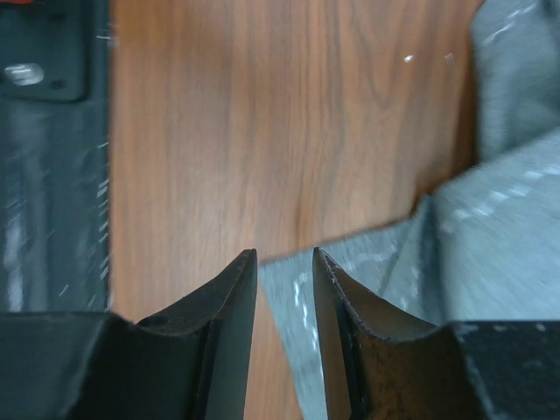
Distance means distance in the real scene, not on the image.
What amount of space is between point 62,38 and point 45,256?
147 millimetres

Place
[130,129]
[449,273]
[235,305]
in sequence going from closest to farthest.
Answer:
[235,305]
[449,273]
[130,129]

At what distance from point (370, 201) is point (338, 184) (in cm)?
2.5

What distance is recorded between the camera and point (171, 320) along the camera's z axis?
0.073 m

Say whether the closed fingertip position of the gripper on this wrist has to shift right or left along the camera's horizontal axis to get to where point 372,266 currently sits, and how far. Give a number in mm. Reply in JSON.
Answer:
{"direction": "right", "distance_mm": 61}

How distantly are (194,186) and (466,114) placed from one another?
18.8 centimetres

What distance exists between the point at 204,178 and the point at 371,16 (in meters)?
0.151

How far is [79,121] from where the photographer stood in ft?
0.750

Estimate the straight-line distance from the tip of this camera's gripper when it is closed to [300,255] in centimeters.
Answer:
9.2

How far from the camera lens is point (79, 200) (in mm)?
236

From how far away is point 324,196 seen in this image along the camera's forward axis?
9.22 inches

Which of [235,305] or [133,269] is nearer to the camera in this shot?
[235,305]

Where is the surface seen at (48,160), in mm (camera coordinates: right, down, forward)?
(-163, -37, 232)

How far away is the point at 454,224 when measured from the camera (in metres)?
0.200

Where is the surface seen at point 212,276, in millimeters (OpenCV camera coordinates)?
(-53, 44, 244)

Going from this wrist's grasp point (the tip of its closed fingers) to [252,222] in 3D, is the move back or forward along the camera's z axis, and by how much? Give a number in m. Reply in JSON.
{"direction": "forward", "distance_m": 0.089}

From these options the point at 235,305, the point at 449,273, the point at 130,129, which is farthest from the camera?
the point at 130,129

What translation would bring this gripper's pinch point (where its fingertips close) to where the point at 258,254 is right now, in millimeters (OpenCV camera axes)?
(-18, 9, 92)

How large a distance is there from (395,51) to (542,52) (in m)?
0.093

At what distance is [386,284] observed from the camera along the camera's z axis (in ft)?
0.793

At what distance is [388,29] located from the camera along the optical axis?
0.218m

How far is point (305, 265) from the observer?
24.1cm

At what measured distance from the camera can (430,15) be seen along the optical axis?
0.709ft

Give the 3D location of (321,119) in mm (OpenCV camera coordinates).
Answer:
(23, -63, 227)

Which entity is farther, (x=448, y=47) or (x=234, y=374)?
(x=448, y=47)

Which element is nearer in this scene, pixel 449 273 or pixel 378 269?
pixel 449 273

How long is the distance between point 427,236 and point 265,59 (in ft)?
0.522
